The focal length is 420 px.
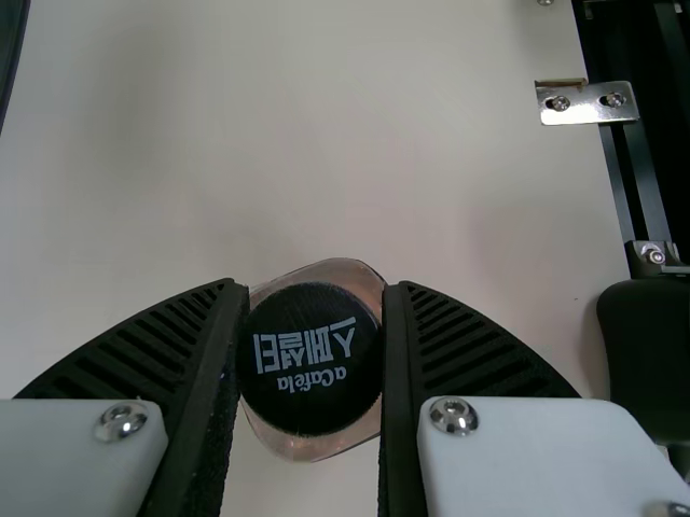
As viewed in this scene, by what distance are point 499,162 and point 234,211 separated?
193 millimetres

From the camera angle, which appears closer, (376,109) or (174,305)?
(174,305)

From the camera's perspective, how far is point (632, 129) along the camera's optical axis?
30.7cm

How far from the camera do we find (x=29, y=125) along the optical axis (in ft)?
1.085

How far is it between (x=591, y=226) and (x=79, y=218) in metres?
0.363

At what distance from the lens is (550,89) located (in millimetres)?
314

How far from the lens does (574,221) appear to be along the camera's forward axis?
0.933 ft

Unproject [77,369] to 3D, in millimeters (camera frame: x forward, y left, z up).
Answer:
(83, 54, -24)

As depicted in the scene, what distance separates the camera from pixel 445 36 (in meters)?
0.332

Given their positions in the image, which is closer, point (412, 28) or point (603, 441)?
point (603, 441)

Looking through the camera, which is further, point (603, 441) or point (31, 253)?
point (31, 253)

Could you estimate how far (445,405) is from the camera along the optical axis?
0.226 feet

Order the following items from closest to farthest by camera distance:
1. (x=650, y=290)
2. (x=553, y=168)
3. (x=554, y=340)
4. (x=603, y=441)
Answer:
(x=603, y=441) < (x=650, y=290) < (x=554, y=340) < (x=553, y=168)

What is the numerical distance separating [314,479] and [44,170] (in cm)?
29.8

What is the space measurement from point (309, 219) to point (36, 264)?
7.84 inches

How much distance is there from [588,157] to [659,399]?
6.43 inches

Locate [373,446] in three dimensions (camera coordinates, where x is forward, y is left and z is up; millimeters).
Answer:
(252, -17, -117)

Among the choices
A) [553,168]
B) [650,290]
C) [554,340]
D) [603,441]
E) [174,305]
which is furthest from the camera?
[553,168]

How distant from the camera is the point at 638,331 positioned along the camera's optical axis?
0.236 metres

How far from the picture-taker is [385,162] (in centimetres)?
30.4

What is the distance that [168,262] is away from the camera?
293 mm

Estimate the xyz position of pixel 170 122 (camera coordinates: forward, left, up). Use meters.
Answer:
(0.324, 0.135, 0.101)

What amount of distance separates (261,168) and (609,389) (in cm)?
27.2
